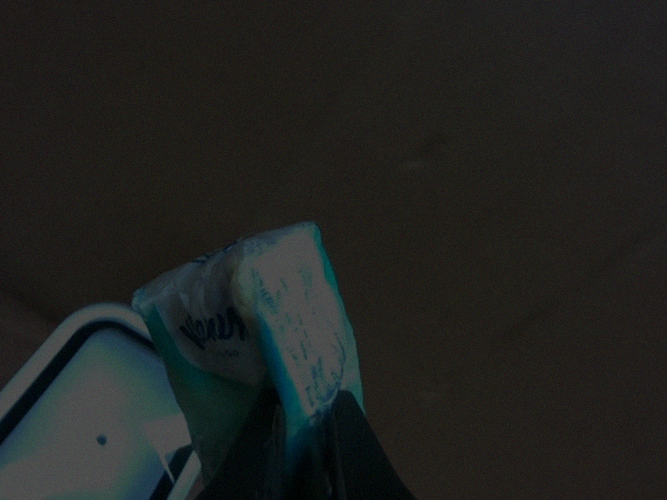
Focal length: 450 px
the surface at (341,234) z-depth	9 inches
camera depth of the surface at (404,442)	12 inches
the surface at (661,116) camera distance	7 inches
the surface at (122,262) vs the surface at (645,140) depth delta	3 inches
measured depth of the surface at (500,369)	10 inches
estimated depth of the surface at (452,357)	10 inches
